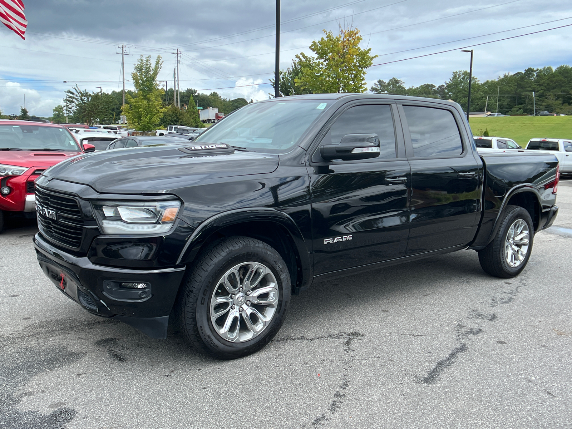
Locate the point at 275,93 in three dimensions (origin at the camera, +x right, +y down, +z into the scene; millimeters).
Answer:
(-373, -4427, 17234)

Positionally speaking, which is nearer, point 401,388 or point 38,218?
point 401,388

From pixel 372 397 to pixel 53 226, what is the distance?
235 cm

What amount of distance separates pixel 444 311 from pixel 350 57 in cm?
1699

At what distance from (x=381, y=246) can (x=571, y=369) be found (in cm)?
155

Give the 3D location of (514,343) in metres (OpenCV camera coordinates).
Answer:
(1.74, 0.98, 3.58)

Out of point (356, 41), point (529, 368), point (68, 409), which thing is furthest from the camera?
point (356, 41)

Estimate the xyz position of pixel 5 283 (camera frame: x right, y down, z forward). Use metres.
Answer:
(-2.81, 0.69, 4.72)

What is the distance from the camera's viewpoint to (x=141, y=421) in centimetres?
250

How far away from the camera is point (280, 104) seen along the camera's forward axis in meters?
4.32

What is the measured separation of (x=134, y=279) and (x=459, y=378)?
213cm

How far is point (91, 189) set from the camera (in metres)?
2.86

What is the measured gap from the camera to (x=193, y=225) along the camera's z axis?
9.33 feet

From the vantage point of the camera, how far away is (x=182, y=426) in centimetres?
247

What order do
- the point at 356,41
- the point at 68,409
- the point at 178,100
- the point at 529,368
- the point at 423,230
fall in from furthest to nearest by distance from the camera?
the point at 178,100
the point at 356,41
the point at 423,230
the point at 529,368
the point at 68,409

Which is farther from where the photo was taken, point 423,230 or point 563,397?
point 423,230

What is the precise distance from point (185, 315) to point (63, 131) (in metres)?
6.91

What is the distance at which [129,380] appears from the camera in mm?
2918

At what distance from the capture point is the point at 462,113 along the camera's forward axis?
192 inches

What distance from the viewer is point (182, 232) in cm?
280

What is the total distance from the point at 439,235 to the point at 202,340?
243 cm

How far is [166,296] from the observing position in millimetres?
2848

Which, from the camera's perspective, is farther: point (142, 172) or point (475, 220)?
point (475, 220)
